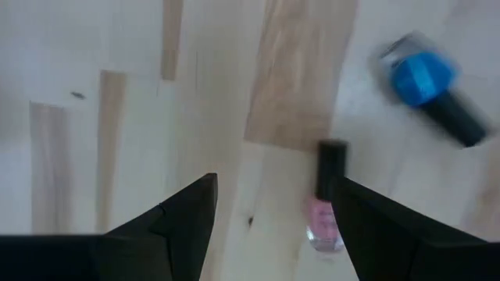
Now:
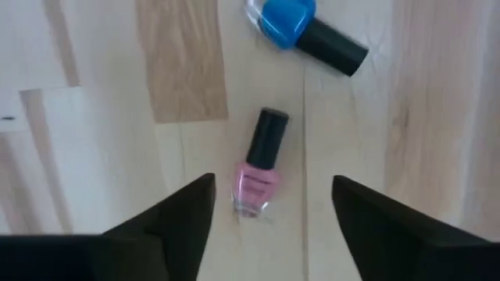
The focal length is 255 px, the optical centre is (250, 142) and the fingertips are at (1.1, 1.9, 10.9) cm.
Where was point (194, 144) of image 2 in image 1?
[278, 171]
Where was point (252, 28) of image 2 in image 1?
[378, 76]
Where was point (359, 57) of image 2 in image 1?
[476, 135]
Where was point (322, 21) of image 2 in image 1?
[454, 95]
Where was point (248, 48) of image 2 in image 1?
[365, 92]
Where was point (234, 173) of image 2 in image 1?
[308, 208]
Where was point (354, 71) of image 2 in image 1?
[470, 145]
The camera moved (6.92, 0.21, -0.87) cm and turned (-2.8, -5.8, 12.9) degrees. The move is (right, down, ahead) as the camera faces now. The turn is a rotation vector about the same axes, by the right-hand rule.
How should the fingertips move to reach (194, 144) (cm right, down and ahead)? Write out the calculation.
In image 1: (278, 171)
Lens distortion: small
Without the rotation = (278, 171) rotated by (2.8, 5.8, -12.9) degrees = (309, 149)
Parallax in x = 309 - 194 = 115 px
Pixels from centre = 309 - 250 = 59 px
Depth = (focal length × move right - pixels from centre × move ahead) / parallax = (255 × 6.92 - 59 × (-0.87)) / 115 = (1764.6 - (-51.33)) / 115 = 1815.93 / 115 = 15.8 cm
Right of the camera = (x - centre x) × depth / focal length = (194 - 250) × 15.8 / 255 = -3.5 cm
Down from the camera = (y - centre y) × depth / focal length = (144 - 142) × 15.8 / 255 = 0.1 cm
From the fingertips = (right, down, depth) - fingertips = (-3.5, 0.1, 15.8) - (1.1, 1.9, 10.9) = (-4.6, -1.8, 4.9) cm
Between the fingers? no
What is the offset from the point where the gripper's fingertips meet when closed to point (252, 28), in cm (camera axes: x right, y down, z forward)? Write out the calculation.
In image 1: (378, 76)
Lens distortion: small
Without the rotation = (378, 76) rotated by (2.8, 5.8, -12.9) degrees = (393, 26)
Parallax in x = 393 - 252 = 141 px
Pixels from centre = 393 - 250 = 143 px
Depth = (focal length × move right - pixels from centre × move ahead) / parallax = (255 × 6.92 - 143 × (-0.87)) / 141 = (1764.6 - (-124.41)) / 141 = 1889.01 / 141 = 13.4 cm
Right of the camera = (x - centre x) × depth / focal length = (252 - 250) × 13.4 / 255 = 0.1 cm
Down from the camera = (y - centre y) × depth / focal length = (28 - 142) × 13.4 / 255 = -6.0 cm
From the fingertips = (right, down, depth) - fingertips = (0.1, -6.0, 13.4) - (1.1, 1.9, 10.9) = (-1.0, -7.9, 2.5) cm
Between the fingers? no
